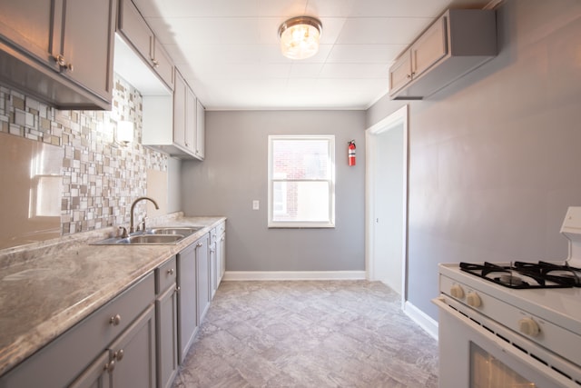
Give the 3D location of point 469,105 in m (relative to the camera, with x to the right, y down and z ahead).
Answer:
(1.27, -0.62, 1.81)

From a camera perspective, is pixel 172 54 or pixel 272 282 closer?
pixel 172 54

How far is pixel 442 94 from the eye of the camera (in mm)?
2082

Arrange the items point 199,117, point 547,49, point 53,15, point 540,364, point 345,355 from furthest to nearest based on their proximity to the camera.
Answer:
point 199,117
point 345,355
point 547,49
point 53,15
point 540,364

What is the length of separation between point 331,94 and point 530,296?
2.90 m

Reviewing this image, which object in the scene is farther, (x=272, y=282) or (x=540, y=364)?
(x=272, y=282)

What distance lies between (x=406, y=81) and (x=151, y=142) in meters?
2.34

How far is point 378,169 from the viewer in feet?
11.8

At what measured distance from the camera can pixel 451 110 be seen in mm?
1985

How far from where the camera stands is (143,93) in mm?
2371

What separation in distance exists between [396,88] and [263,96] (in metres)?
1.67

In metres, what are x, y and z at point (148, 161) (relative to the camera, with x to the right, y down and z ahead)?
(-1.47, -0.34, 2.63)

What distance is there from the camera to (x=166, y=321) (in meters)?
1.48

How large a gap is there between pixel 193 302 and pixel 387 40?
8.54 ft

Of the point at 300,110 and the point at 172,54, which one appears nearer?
the point at 172,54

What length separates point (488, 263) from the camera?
110cm

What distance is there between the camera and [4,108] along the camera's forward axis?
1190mm

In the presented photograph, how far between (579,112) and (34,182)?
2.69 m

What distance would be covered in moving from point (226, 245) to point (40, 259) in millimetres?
2433

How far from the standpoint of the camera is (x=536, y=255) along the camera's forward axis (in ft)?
4.48

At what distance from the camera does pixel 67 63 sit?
3.60 feet

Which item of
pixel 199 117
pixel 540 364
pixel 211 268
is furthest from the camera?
pixel 199 117

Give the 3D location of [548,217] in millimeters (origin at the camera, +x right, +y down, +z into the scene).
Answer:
(1324, 121, 1305)
